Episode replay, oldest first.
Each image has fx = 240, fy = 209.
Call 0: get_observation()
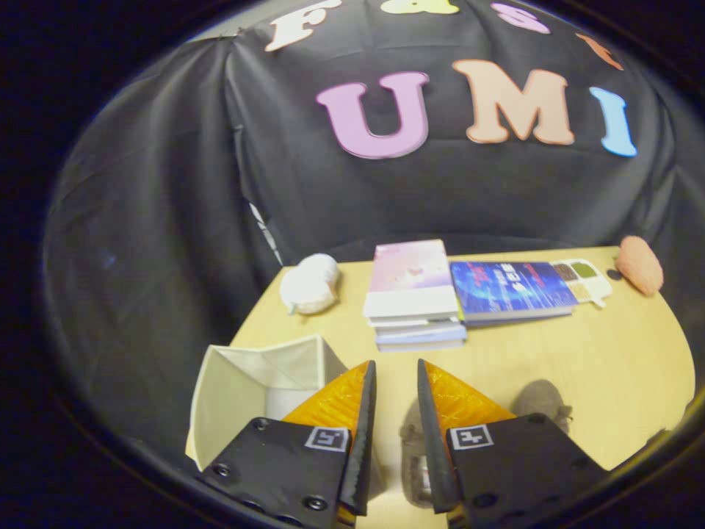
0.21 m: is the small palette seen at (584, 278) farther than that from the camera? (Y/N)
Y
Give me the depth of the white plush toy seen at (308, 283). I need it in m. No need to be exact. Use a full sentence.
The white plush toy seen at (308, 283) sits about 0.56 m away.
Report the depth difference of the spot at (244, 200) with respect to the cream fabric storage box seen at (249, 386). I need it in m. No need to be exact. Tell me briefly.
The gap is 0.44 m.
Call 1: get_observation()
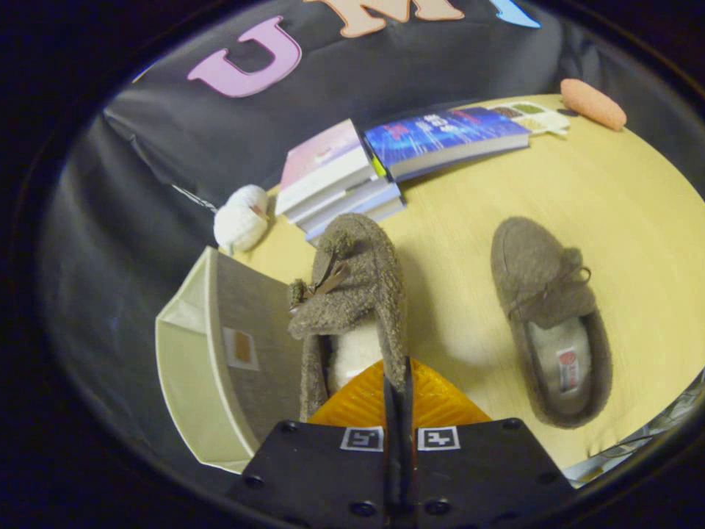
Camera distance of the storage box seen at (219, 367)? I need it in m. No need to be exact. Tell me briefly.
Close to 0.15 m.
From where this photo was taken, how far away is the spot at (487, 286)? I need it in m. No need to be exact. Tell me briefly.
0.25 m.
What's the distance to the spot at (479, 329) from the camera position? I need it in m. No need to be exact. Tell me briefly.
0.23 m from the camera.
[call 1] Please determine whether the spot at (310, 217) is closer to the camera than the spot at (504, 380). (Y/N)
N
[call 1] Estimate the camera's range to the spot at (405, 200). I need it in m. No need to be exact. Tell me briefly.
I'd say 0.38 m.
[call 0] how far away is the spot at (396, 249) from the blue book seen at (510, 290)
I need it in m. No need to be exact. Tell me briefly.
Looks like 0.30 m.
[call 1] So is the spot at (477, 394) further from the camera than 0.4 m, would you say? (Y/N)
N
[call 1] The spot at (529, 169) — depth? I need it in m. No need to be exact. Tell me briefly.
Around 0.29 m.
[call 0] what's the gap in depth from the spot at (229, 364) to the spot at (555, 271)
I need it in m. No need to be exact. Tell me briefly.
The spot at (555, 271) is farther by 0.08 m.
